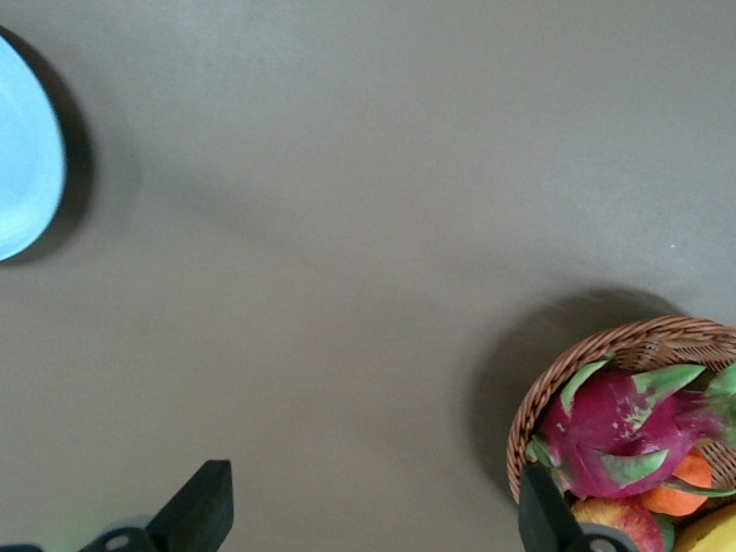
Q1. In the end effector frame, what up/down move lines me up with the blue plate at column 22, row 153 (cm)? Positive means up.
A1. +16.6

Q2. How far in the gripper's pointing direction does the blue plate at column 22, row 153 lie beyond the fingertips (cm)?
A2. 24.1

Q3. Determine if the blue plate at column 22, row 153 is positioned left of the end effector. Return a boolean.
A3. true

